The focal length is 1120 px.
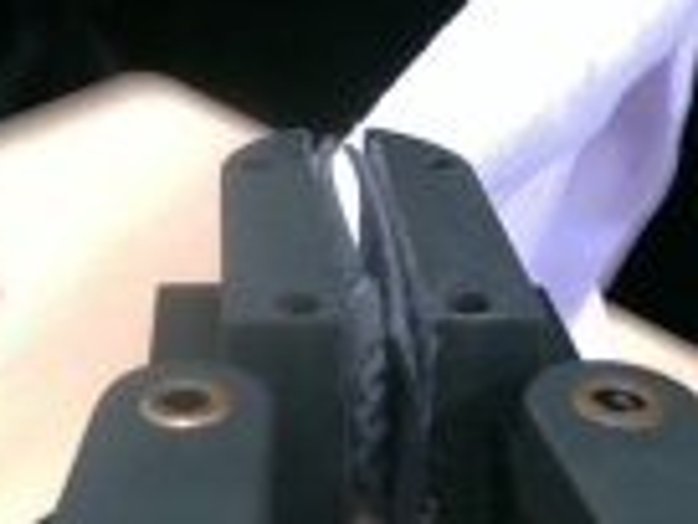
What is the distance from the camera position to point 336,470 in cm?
8.0

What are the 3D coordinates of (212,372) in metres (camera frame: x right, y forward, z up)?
(-0.009, 0.075, -0.007)

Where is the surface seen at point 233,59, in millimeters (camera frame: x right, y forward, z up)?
(-161, 1513, 280)

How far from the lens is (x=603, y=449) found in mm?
68

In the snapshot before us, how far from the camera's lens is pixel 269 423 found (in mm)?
70

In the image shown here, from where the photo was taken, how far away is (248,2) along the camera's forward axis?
1.46 m

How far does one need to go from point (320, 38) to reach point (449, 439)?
1382mm

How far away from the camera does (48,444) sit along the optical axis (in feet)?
1.52

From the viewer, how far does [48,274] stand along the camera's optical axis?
0.55m

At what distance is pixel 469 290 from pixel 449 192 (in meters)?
0.02

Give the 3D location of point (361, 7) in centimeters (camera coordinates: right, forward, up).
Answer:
(1.4, 137.7, 31.7)

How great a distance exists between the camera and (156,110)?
711 millimetres

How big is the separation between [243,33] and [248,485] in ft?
4.81

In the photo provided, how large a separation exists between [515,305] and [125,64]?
1.61 metres

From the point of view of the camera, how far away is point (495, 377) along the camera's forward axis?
0.08 metres

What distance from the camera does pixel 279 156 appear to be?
11.2 centimetres

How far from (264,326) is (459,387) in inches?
0.55
